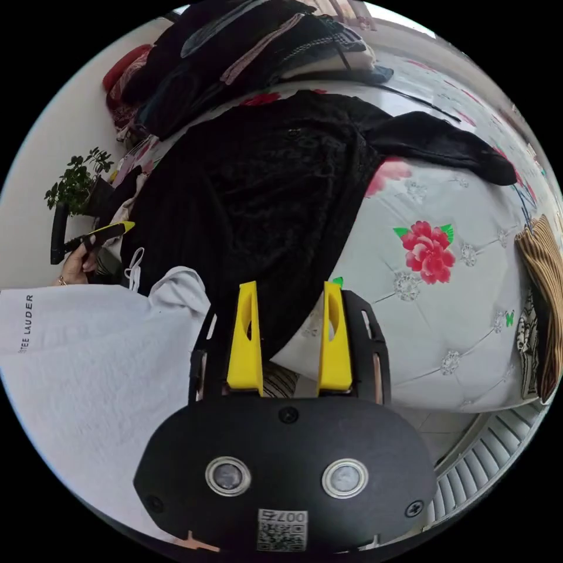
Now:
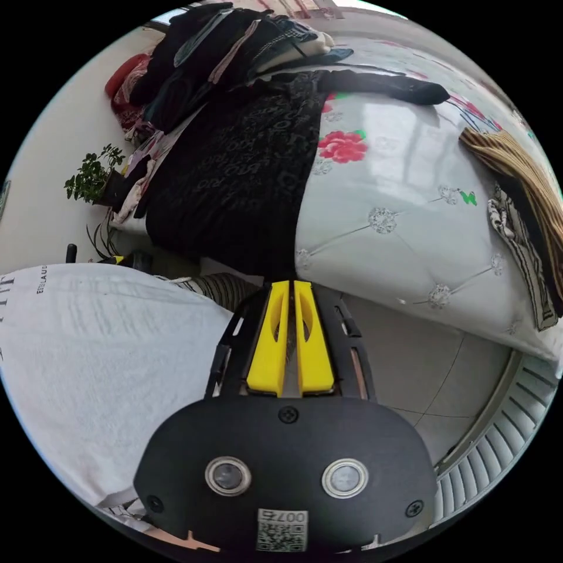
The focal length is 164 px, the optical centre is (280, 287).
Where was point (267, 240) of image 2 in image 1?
hidden
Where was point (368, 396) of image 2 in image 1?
on the gripper
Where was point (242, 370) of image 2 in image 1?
on the gripper
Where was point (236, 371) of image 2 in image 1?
on the gripper
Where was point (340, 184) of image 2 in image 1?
[426, 317]
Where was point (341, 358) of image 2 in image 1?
on the gripper
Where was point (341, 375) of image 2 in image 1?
on the gripper
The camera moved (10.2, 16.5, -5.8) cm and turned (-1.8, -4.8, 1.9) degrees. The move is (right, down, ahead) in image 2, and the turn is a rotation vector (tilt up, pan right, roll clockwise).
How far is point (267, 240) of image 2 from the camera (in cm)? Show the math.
In image 1: hidden, so can't triangulate
Estimated depth ≈ 24.6 cm
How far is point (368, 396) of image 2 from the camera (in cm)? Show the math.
In image 1: it moves with the camera, so can't triangulate
Estimated depth ≈ 5.1 cm
